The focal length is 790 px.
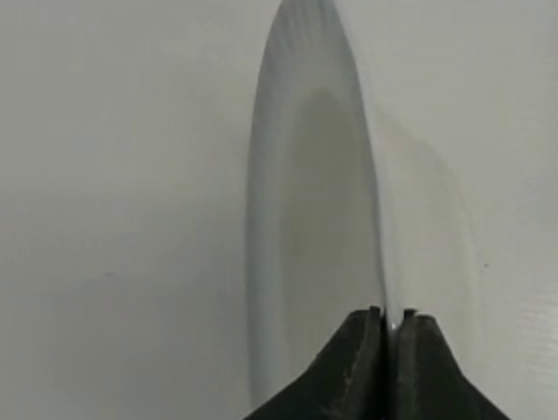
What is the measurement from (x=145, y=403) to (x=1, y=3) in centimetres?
17.2

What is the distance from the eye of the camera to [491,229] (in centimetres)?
28.7

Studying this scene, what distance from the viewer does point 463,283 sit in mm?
285

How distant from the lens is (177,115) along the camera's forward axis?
0.319 metres

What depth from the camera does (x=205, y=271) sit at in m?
0.308

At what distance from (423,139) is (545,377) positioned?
0.101 metres

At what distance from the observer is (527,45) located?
29.6cm

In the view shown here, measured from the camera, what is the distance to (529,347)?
0.280 m

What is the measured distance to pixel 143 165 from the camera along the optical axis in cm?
31.8

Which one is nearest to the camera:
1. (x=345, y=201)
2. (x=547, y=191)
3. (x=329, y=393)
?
(x=329, y=393)

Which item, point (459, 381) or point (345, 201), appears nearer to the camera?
point (459, 381)

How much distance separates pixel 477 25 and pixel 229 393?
0.560 feet

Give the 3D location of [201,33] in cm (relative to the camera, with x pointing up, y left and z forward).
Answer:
(7.0, 3.0, 32.4)

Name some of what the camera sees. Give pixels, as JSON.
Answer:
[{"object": "plain white plate", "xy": [311, 181]}]

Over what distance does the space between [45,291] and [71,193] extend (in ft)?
0.128

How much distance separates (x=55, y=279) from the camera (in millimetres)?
321

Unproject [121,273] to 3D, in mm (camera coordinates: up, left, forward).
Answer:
(-24, 58, 313)

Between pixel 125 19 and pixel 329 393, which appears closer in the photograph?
pixel 329 393
